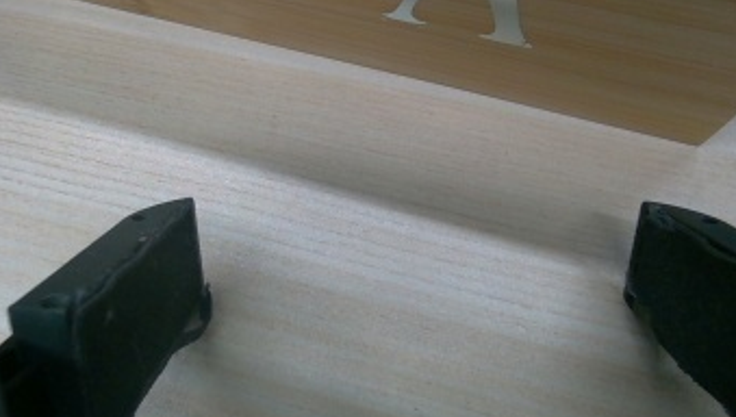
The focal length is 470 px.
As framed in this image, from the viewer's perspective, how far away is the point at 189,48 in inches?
5.11

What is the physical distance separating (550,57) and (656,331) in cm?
6.0

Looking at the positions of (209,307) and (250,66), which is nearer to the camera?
(209,307)

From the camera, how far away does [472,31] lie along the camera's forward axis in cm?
10.4

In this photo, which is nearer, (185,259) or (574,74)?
(185,259)

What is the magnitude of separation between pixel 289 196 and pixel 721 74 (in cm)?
9.5

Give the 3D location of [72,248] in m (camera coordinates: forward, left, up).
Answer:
(0.105, 0.066, -0.009)

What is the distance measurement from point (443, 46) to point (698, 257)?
2.72 inches

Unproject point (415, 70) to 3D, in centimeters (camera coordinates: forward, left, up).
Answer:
(12.1, -1.2, 3.6)

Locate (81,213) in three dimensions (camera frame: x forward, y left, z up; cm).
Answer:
(10.9, 6.6, -0.1)

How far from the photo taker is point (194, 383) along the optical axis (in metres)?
0.09

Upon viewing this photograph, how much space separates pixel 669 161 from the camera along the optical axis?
11.3 centimetres

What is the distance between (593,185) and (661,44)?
0.109 feet

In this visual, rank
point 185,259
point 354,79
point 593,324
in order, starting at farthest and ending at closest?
point 354,79 > point 593,324 > point 185,259

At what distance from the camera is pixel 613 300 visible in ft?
0.33

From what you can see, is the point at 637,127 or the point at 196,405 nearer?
the point at 196,405

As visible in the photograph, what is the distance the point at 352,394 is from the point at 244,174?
0.06 meters

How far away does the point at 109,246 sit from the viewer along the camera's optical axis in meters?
0.07

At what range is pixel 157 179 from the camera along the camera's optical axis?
112 mm

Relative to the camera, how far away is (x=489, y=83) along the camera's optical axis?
11.7cm

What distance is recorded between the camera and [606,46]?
0.319 ft

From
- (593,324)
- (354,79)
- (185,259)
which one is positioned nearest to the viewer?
(185,259)
